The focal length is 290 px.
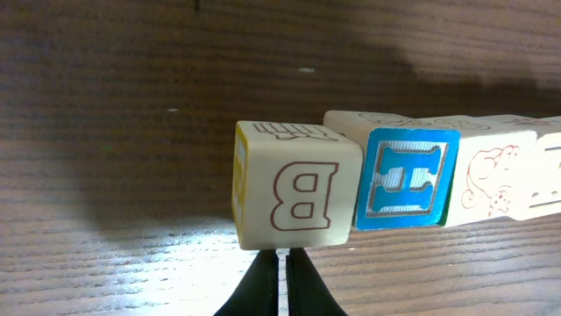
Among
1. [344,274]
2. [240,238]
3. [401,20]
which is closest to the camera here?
[240,238]

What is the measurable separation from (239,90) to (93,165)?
50 mm

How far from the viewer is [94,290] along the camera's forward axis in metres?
0.098

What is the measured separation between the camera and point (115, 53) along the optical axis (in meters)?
0.079

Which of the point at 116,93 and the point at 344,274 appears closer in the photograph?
the point at 116,93

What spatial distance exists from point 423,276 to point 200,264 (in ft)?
0.355

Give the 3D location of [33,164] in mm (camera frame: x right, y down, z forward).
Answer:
(-73, 2, 82)

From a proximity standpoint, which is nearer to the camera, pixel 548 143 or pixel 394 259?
pixel 548 143

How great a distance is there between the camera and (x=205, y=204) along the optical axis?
3.90 inches

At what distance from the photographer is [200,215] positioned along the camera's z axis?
0.100 m

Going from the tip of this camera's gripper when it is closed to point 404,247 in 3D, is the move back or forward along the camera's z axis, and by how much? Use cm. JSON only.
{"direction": "forward", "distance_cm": 3.6}

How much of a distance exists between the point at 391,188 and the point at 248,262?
6.3 centimetres

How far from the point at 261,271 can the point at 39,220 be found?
0.235 feet

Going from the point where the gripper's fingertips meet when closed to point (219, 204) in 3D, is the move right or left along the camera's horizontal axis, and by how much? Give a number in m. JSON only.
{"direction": "left", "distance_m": 0.021}

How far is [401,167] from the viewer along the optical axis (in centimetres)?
7.8

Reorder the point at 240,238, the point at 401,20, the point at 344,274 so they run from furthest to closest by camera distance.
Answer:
the point at 344,274
the point at 401,20
the point at 240,238

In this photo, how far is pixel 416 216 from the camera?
3.31 inches

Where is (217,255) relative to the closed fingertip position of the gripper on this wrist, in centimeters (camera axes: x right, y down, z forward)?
(-2.3, 0.3, 1.1)

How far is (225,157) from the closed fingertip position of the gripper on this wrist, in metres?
0.039

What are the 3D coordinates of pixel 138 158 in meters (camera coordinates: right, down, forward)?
(-0.045, 0.000, 0.089)

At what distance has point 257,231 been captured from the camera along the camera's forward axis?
73mm

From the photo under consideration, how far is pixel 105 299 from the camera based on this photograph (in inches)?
3.94

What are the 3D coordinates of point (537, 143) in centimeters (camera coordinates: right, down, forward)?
(8.1, -0.5, 9.0)

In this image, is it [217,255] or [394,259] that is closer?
[217,255]

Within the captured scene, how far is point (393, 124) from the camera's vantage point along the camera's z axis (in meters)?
0.079

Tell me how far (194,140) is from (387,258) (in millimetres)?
100
